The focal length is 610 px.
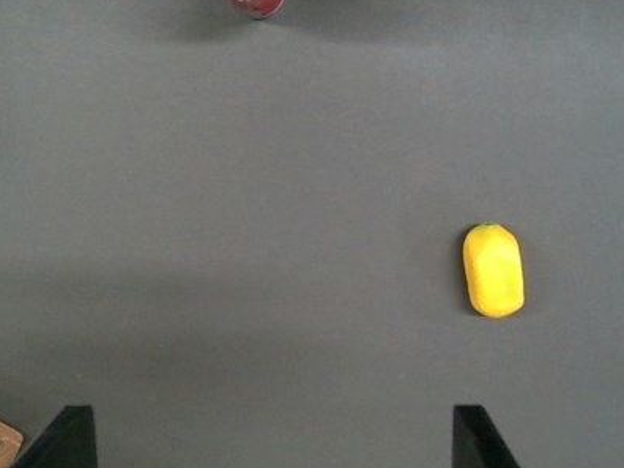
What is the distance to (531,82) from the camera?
1.712 ft

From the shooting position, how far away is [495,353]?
1.872 feet

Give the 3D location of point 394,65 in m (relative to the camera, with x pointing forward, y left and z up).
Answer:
(0.522, -0.072, 0.147)

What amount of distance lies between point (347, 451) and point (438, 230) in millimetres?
232

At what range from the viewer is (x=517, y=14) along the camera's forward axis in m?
0.511

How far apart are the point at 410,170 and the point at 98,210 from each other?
0.937 feet

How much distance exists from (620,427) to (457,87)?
35.7cm

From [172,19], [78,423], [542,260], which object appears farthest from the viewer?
[542,260]

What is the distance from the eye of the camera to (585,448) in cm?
58.7

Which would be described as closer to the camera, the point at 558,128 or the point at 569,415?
the point at 558,128

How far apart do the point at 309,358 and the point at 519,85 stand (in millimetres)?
310

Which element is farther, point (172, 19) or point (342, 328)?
point (342, 328)

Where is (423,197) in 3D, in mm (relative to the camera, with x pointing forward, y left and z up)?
(543, -99, 33)

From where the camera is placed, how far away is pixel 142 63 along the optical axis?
20.75 inches

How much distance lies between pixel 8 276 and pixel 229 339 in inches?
8.52

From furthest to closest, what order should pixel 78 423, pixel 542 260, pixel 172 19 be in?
1. pixel 542 260
2. pixel 172 19
3. pixel 78 423

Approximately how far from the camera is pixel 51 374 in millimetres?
587

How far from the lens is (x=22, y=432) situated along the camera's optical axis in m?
0.599

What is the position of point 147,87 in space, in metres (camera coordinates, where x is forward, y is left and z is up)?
(0.531, 0.146, 0.130)

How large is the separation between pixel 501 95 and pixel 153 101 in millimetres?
306

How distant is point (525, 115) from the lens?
0.528m

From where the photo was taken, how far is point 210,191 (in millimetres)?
547

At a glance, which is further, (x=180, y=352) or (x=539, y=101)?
(x=180, y=352)
